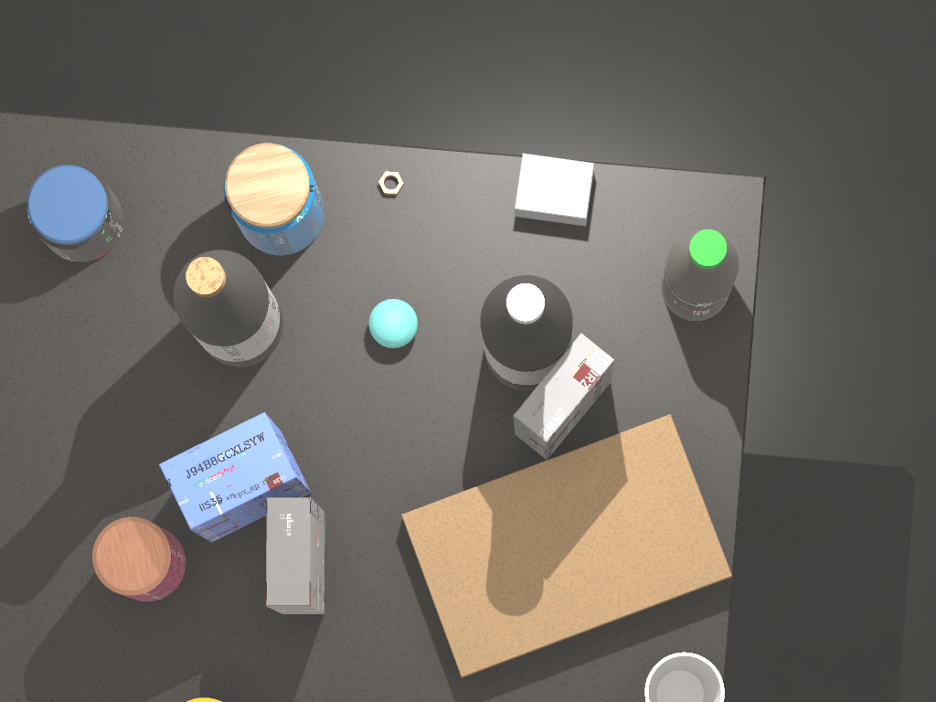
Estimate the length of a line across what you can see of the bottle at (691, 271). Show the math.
Real span ≈ 5.8 cm
Edges: (666, 263), (732, 285)
Span in the image = √((732 - 666)² + (285 - 263)²) = 70 px
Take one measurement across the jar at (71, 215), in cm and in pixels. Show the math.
Real span ≈ 7.2 cm
Edges: (45, 242), (104, 183)
Span in the image = √((104 - 45)² + (242 - 183)²) = 83 px
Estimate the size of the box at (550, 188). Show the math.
Real span ≈ 6.3 cm
Edges: (518, 184), (590, 194)
Span in the image = √((590 - 518)² + (194 - 184)²) = 73 px
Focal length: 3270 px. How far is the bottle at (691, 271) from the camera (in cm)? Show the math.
Distance = focal length · real span / span in the image = 3270 · 5.8 / 70 = 270.9 cm
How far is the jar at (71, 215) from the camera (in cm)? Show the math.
Distance = focal length · real span / span in the image = 3270 · 7.2 / 83 = 283.7 cm
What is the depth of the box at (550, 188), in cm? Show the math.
Distance = focal length · real span / span in the image = 3270 · 6.3 / 73 = 282.2 cm
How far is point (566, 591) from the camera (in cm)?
280.8
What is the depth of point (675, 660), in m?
2.756
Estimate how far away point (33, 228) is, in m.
2.809
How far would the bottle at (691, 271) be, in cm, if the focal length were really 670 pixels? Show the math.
Distance = focal length · real span / span in the image = 670 · 5.8 / 70 = 55.5 cm
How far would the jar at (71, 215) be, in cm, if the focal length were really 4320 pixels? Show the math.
Distance = focal length · real span / span in the image = 4320 · 7.2 / 83 = 374.7 cm
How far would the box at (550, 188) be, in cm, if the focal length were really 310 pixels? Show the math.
Distance = focal length · real span / span in the image = 310 · 6.3 / 73 = 26.8 cm
